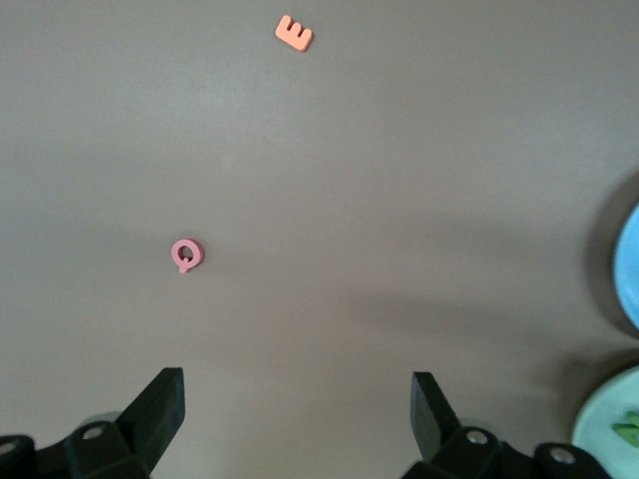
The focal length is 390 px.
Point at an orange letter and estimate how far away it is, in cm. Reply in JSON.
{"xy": [295, 33], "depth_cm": 36.1}
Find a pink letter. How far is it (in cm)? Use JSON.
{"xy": [186, 253], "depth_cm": 42.6}
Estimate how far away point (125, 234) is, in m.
0.43
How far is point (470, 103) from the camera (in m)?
0.36
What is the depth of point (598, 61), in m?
0.34
